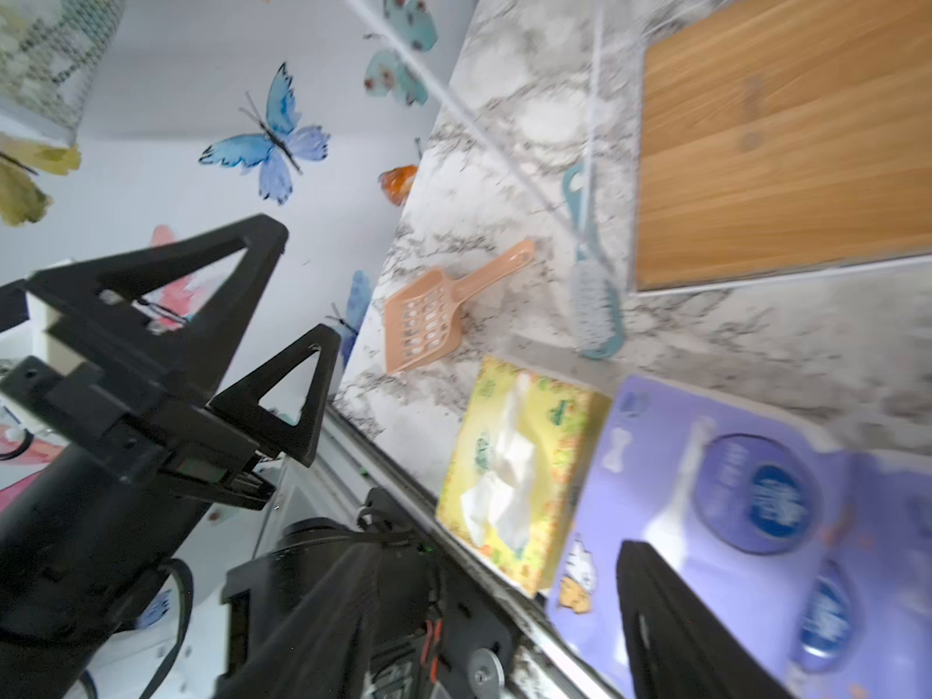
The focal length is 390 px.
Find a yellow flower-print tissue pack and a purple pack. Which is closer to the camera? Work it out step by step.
Yellow flower-print tissue pack: at (533, 418), depth: about 25.7 cm
Purple pack: at (864, 564), depth: about 15.7 cm
Comparison: 15.7 < 25.7
Answer: purple pack
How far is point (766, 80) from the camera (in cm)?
24.8
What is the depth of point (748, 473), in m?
0.171
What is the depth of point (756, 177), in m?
0.238
